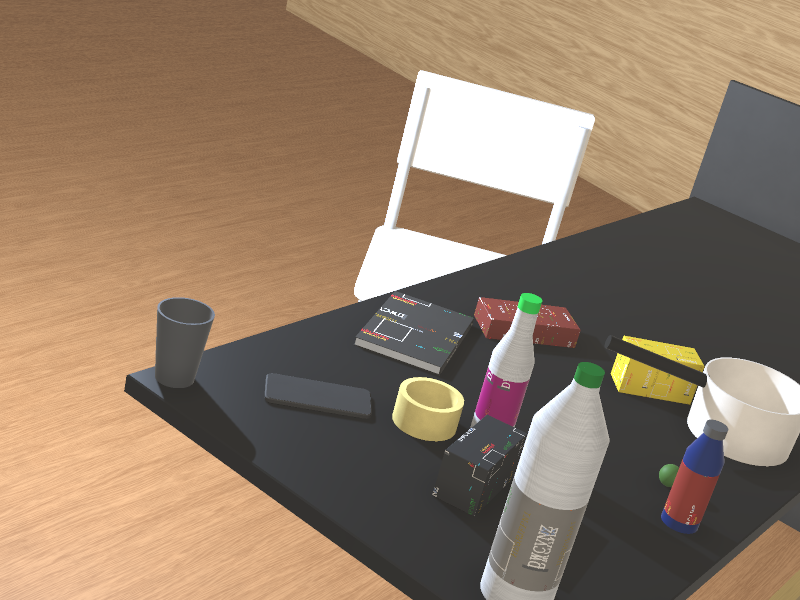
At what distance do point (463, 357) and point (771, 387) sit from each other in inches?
19.70

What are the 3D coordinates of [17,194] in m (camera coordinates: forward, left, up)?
(3.828, 1.172, 0.323)

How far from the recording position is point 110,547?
244.4cm

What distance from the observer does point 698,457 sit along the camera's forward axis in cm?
164.8

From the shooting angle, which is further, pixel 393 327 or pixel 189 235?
pixel 189 235

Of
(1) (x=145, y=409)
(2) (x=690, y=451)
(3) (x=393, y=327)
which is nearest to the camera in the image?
(2) (x=690, y=451)

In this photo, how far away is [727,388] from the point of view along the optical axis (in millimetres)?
2036

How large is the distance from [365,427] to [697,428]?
549mm

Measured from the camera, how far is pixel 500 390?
172.7 centimetres

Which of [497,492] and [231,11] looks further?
[231,11]

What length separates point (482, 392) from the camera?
1.753m

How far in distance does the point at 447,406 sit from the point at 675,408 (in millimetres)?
432

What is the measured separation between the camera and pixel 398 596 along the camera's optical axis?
98.87 inches

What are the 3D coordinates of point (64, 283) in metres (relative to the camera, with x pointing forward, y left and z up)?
(3.380, 0.908, 0.045)

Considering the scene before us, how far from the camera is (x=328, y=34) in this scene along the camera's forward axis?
21.349ft

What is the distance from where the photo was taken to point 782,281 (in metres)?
2.679

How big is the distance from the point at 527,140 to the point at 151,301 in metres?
1.156
